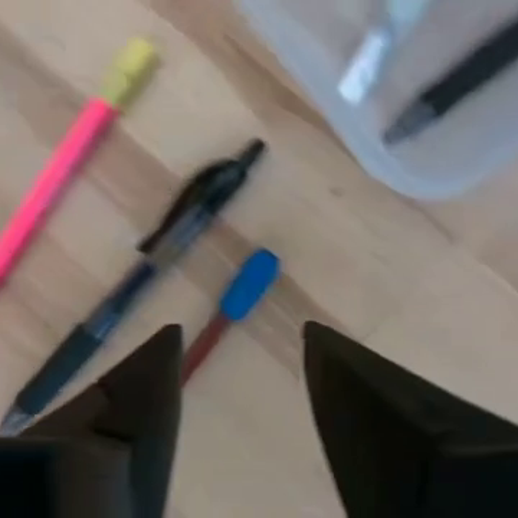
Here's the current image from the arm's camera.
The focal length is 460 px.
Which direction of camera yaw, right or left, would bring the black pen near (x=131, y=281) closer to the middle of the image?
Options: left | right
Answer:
left
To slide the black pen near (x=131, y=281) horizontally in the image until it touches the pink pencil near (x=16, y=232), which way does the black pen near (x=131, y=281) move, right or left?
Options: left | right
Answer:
left
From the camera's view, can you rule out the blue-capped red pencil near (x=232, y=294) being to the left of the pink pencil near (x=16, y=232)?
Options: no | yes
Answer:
yes
